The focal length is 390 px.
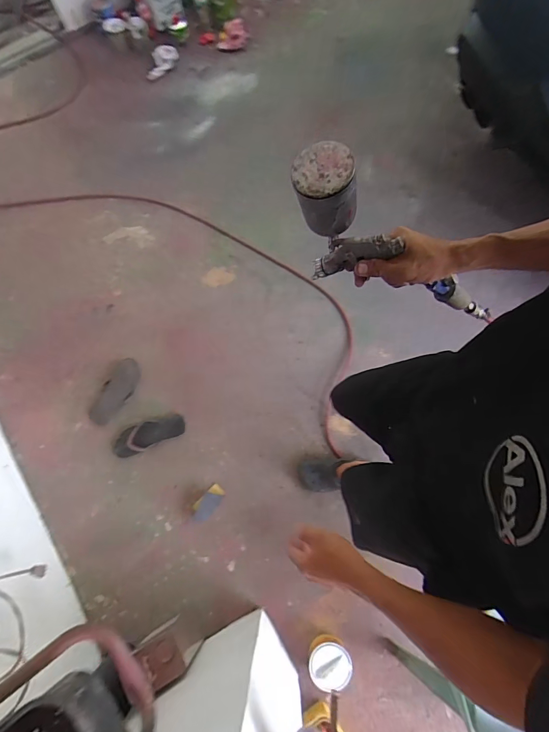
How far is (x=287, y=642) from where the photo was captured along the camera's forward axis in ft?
4.216

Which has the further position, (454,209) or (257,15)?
(257,15)

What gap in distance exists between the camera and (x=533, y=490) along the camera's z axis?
0.257 metres

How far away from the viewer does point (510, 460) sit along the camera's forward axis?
0.291 meters

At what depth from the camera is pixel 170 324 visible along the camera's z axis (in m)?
1.575

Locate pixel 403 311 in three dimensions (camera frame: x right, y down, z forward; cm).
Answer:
(52.0, -21.8, 155.6)

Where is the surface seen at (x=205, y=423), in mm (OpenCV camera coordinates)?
(-264, 221, 1479)

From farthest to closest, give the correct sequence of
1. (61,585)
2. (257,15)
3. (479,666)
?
(257,15), (61,585), (479,666)

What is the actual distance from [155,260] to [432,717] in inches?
76.87

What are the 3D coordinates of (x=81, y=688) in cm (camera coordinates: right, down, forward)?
(-20.1, 33.6, 40.1)

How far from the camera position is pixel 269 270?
166.0 cm

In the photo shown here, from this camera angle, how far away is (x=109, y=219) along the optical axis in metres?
1.749

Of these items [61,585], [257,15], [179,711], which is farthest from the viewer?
[257,15]

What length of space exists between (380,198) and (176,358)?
122.1 cm

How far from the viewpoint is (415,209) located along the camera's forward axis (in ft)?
5.950

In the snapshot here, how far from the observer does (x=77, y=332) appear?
1.572m

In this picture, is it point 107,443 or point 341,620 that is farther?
point 107,443

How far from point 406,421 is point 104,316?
1.340 m

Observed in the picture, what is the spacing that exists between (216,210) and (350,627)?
1.696 metres

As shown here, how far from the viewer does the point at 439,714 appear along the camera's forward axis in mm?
1244

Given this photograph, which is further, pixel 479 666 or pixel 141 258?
pixel 141 258

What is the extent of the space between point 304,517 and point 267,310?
0.815m

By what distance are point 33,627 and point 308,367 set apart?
4.023 ft
